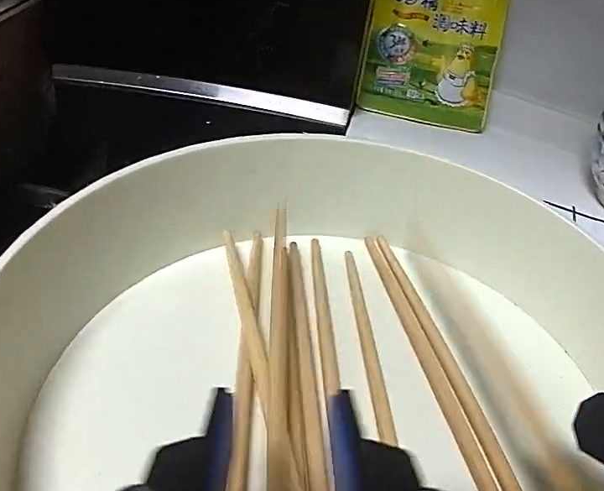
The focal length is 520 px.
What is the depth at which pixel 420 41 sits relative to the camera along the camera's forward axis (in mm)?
441

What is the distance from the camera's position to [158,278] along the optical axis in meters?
0.242

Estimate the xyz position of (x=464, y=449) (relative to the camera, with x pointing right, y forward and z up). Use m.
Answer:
(0.068, 0.193, -0.083)

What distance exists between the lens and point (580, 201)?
415 millimetres

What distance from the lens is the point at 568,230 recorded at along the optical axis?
22.9cm

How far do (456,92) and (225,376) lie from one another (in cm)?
36.2

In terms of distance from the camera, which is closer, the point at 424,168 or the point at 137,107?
the point at 424,168

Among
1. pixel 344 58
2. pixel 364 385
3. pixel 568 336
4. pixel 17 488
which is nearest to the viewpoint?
pixel 17 488

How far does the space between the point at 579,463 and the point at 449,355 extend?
0.269 ft

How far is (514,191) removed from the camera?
0.796 ft

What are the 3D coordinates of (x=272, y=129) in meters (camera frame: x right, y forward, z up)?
(-0.025, 0.432, 0.099)

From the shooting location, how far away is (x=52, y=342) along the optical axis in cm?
19.3

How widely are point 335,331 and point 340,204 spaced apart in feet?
0.234

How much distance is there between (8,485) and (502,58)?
51.2cm

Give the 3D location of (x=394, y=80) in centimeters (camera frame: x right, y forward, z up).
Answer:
(8.7, 45.8, 15.5)

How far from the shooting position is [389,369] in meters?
0.221

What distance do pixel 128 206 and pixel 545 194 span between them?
13.72 inches

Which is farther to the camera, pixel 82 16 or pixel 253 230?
pixel 82 16

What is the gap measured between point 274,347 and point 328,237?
0.275ft

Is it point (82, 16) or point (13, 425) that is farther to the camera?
point (82, 16)

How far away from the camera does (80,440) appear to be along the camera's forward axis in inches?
6.86

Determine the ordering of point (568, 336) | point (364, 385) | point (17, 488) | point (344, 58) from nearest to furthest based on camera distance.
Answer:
point (17, 488) < point (364, 385) < point (568, 336) < point (344, 58)

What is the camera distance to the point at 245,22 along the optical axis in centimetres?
41.7
